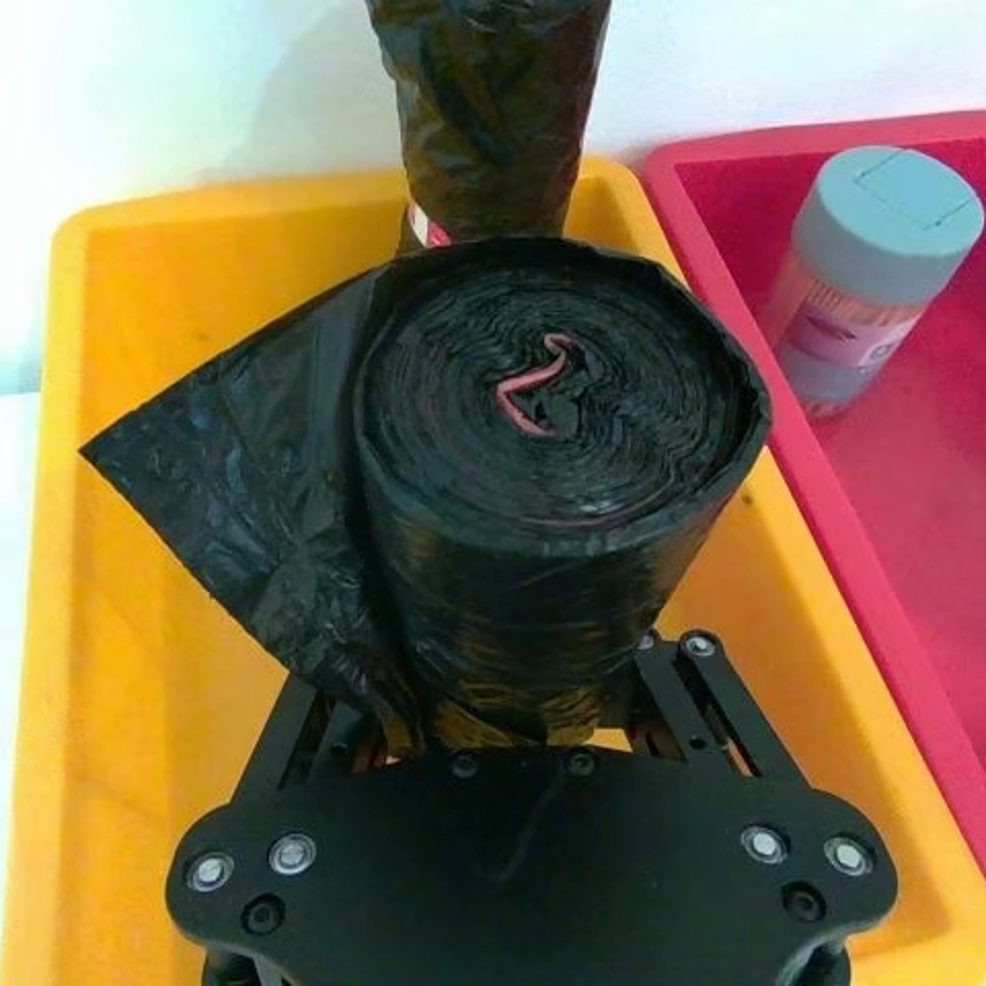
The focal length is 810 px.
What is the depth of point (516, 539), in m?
0.093
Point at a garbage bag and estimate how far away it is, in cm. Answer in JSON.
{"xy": [448, 483], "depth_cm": 9.8}
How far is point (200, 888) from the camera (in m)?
0.100
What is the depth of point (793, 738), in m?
0.196
